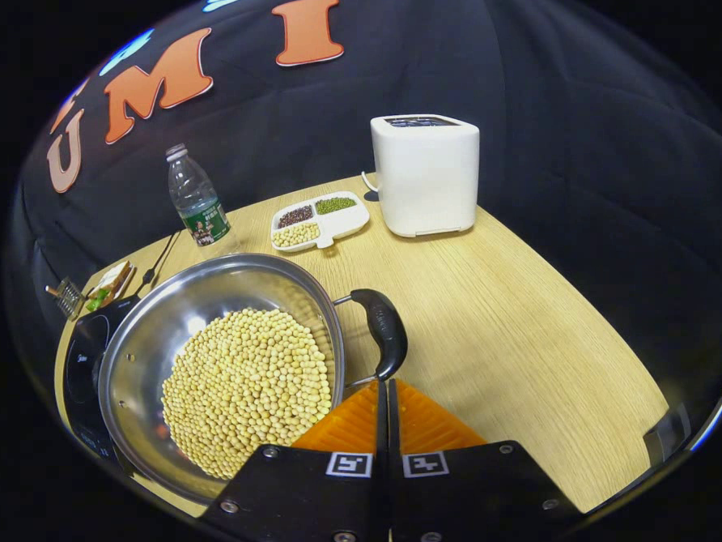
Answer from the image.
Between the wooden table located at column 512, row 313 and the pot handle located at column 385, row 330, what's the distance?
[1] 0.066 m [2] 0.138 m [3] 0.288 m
[2]

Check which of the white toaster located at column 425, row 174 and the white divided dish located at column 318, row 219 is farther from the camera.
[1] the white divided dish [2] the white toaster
[1]

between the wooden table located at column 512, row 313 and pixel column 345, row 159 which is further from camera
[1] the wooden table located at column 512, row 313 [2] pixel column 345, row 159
[2]

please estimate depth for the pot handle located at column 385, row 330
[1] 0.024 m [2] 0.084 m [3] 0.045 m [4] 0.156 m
[4]

